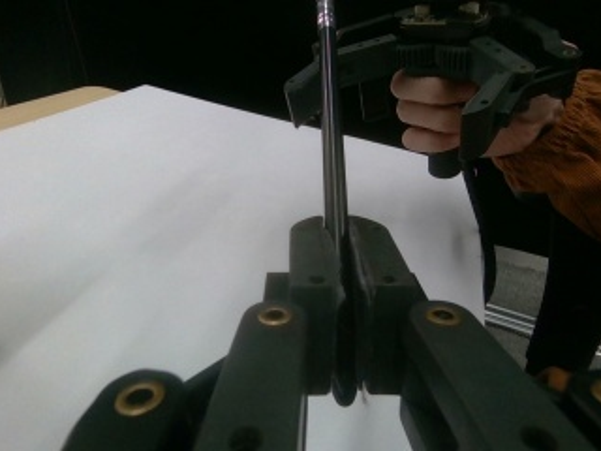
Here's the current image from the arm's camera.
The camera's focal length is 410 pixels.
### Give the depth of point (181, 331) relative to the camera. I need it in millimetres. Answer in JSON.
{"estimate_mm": 241}

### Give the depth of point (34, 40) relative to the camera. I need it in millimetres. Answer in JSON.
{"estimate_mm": 1186}

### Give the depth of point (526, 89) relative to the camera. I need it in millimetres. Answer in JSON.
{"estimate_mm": 181}

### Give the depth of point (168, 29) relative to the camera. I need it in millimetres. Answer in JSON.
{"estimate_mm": 1130}

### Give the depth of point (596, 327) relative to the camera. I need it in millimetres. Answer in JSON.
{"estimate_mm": 428}

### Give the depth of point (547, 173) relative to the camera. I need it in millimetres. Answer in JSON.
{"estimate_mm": 318}

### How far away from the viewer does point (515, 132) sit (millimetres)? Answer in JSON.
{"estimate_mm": 288}

